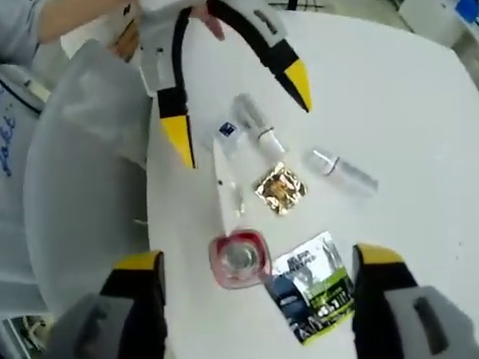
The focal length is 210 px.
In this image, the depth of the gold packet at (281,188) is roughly 29.9 centimetres.
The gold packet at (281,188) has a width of 6.0 centimetres.
